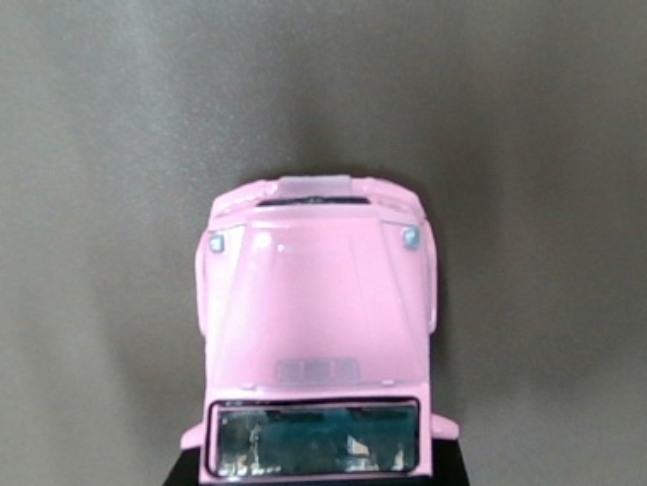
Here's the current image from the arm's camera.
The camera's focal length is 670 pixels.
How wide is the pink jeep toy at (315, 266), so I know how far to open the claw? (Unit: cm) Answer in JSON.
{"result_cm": 4}
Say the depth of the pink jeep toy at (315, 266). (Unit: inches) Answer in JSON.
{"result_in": 5}
